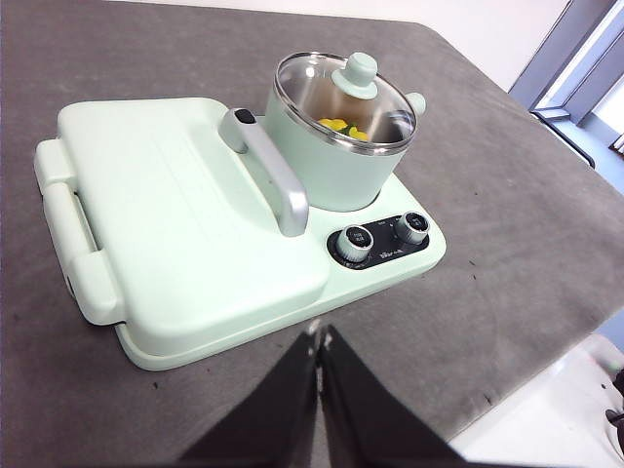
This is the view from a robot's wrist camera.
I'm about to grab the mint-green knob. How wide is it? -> 4.4 cm
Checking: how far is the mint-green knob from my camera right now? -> 42.7 cm
